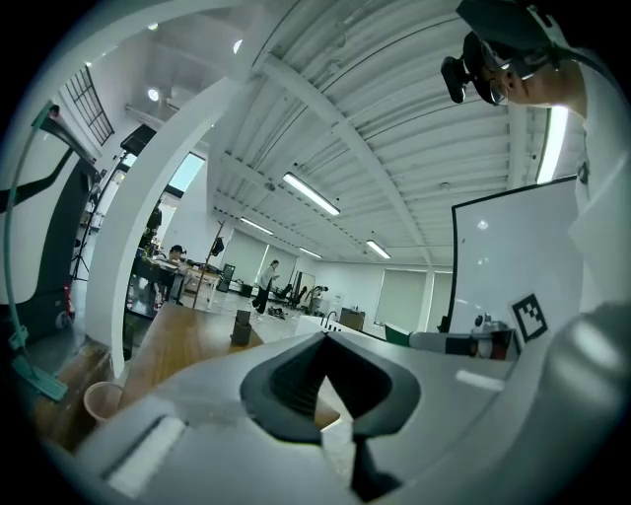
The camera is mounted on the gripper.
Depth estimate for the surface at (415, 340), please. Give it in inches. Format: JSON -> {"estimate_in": 6.1}
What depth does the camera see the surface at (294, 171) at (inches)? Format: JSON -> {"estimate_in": 89.7}
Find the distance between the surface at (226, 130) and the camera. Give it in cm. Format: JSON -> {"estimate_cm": 150.0}
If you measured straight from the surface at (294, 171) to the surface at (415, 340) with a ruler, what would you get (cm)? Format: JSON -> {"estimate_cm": 266.9}
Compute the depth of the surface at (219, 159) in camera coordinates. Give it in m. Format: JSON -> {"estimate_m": 2.041}
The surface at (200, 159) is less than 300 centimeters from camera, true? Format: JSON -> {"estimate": false}
